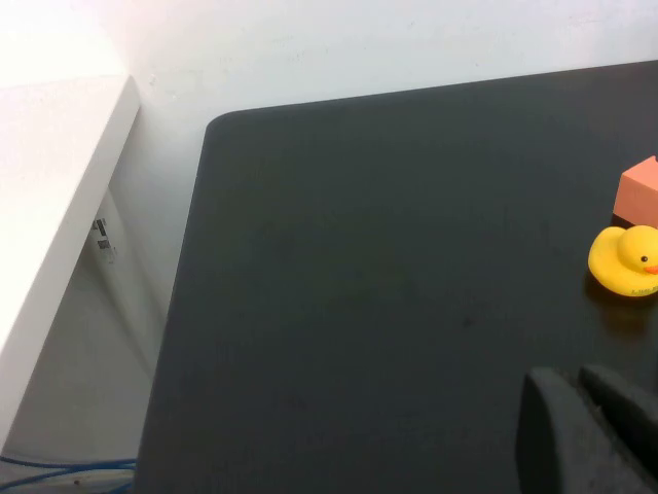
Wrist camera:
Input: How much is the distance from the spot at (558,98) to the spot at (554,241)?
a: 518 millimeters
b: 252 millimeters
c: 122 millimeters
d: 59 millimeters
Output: b
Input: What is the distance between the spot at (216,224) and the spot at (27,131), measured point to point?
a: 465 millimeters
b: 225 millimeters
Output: b
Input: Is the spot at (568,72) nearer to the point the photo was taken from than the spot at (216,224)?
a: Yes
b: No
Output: b
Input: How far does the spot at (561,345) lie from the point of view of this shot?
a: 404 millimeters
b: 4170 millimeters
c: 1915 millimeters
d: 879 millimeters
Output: a
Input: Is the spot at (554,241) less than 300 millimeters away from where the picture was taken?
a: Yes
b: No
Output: b
